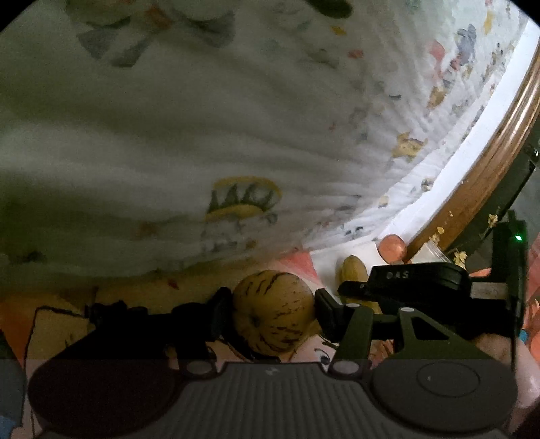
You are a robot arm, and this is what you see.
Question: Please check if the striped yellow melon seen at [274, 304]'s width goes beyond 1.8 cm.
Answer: Yep.

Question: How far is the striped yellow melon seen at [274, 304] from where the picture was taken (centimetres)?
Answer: 12.1 cm.

